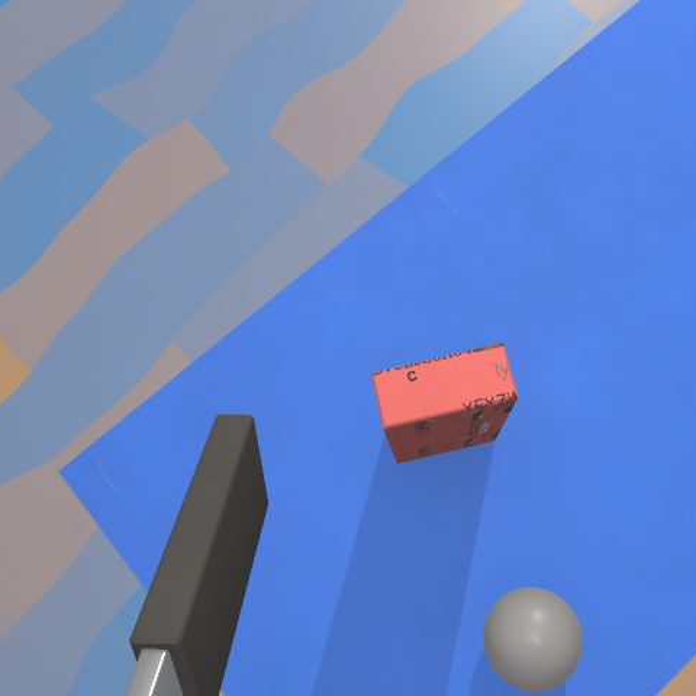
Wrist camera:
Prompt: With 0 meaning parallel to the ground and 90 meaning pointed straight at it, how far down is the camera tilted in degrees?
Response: 74

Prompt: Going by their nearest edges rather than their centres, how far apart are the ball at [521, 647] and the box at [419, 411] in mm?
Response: 64

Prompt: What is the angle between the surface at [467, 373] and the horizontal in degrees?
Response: 0

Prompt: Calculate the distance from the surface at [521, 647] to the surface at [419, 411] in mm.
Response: 109

